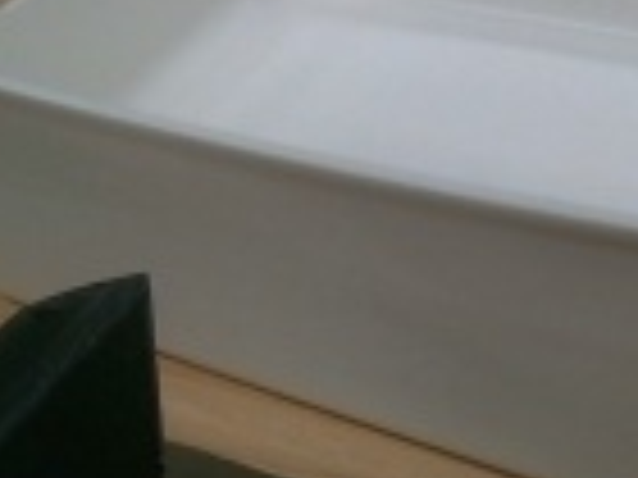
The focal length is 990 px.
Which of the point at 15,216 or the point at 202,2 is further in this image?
the point at 202,2

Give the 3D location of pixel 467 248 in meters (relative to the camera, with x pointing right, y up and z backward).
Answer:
(0.023, -0.001, -0.154)

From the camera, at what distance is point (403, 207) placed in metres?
0.154

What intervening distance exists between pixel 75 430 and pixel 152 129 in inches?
3.76

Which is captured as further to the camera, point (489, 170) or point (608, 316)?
point (489, 170)

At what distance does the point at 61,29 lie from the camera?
316 millimetres

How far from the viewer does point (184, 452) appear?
0.711 ft

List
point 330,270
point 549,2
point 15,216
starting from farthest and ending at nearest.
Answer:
1. point 549,2
2. point 15,216
3. point 330,270

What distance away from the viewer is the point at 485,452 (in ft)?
0.676

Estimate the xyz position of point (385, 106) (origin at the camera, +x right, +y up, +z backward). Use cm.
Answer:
(2.2, 4.3, -32.6)

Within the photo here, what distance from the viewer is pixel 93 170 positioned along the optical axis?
0.193 meters

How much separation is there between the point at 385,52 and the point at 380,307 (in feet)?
0.613

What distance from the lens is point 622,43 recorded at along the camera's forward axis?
325 millimetres

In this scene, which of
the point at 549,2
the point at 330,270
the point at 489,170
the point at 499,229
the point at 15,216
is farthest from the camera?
the point at 549,2

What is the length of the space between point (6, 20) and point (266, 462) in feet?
0.501

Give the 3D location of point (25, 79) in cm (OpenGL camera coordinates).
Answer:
(-8.5, 4.6, -30.6)

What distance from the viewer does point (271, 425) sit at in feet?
0.779

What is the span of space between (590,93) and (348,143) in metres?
0.078

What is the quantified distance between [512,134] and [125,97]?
129 mm

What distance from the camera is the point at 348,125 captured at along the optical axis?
1.056 ft

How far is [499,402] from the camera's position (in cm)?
18.7

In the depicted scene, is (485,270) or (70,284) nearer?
(485,270)

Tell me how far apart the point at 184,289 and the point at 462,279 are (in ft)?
0.243
